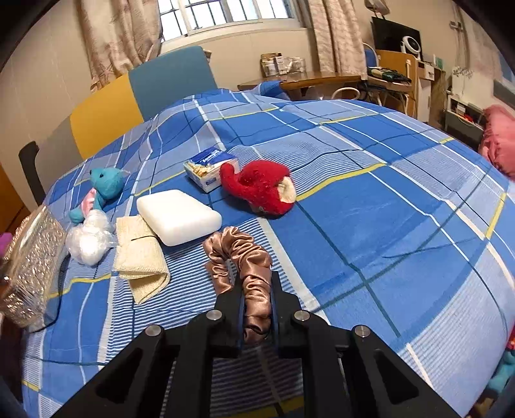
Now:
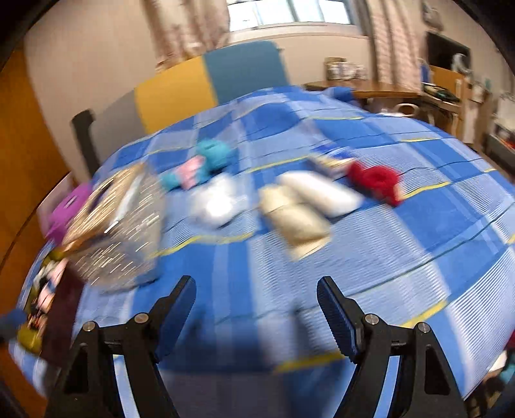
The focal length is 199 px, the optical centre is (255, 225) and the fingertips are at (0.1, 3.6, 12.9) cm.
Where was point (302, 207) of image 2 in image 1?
[140, 242]
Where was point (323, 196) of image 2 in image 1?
[163, 223]
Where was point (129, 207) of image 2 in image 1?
[23, 254]
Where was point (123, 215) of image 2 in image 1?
[17, 264]
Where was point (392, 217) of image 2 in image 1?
[264, 235]
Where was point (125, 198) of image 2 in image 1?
[20, 245]
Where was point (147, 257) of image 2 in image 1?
[41, 301]
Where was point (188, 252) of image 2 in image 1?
[73, 292]
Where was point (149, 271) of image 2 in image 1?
[44, 314]
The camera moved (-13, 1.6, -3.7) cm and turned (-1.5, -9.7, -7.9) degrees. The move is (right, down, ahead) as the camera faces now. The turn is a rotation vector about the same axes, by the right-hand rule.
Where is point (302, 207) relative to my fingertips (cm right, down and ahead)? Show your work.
In image 1: (140, 242)
Lens distortion: too large to triangulate
Depth by eye ≈ 22.6 cm
Right of the camera = (x − centre x) × depth / focal length = (302 − 255) × 22.6 / 199 = 5.3 cm
Down from the camera = (y − centre y) × depth / focal length = (207 − 225) × 22.6 / 199 = -2.0 cm
Offset = (right, down, depth) − fingertips = (5.3, -2.0, 22.6) − (0.1, 3.6, 12.9) = (5.2, -5.6, 9.7) cm
Between the fingers? no
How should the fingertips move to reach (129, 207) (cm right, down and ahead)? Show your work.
In image 1: (23, 254)
Lens distortion: too large to triangulate
Depth by eye ≈ 19.3 cm
Right of the camera ≈ -14.3 cm
Down from the camera ≈ -2.0 cm
Offset = (right, down, depth) − fingertips = (-14.3, -2.0, 19.3) − (0.1, 3.6, 12.9) = (-14.4, -5.6, 6.4) cm
Between the fingers? no
